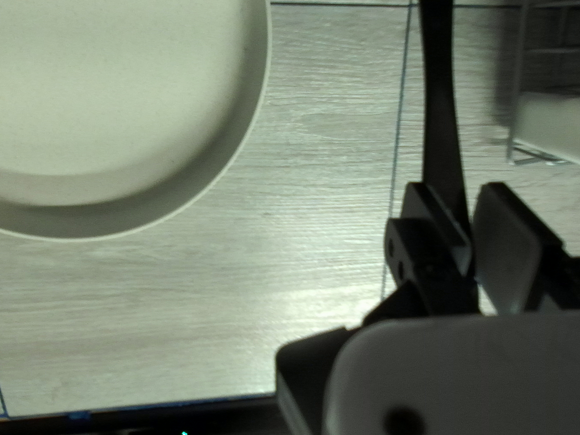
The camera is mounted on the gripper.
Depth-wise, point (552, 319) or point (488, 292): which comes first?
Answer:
Point (552, 319).
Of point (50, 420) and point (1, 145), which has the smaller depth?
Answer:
Point (1, 145).
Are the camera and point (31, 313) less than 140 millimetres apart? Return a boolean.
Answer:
False
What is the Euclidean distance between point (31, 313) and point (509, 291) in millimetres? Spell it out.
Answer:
Three hundred twenty-four millimetres.
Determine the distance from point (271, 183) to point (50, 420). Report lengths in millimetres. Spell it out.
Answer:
Two hundred sixty-eight millimetres.
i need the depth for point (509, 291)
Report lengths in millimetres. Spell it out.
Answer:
One hundred thirty-seven millimetres.
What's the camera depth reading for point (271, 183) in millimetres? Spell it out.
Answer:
Three hundred twenty-two millimetres.
